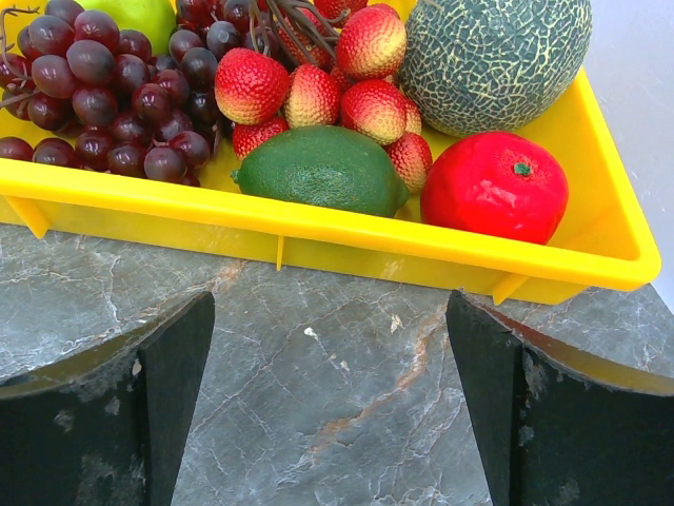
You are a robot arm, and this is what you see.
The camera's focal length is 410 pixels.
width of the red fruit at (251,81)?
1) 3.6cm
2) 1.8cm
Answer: 1
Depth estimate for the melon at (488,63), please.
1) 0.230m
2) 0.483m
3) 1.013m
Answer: 1
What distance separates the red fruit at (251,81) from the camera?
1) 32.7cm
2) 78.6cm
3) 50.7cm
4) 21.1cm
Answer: 4
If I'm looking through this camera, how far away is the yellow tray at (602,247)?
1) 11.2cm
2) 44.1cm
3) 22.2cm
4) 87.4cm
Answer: 3
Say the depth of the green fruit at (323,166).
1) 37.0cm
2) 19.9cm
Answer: 2
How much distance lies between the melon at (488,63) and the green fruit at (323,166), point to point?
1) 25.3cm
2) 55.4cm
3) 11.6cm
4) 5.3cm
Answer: 3
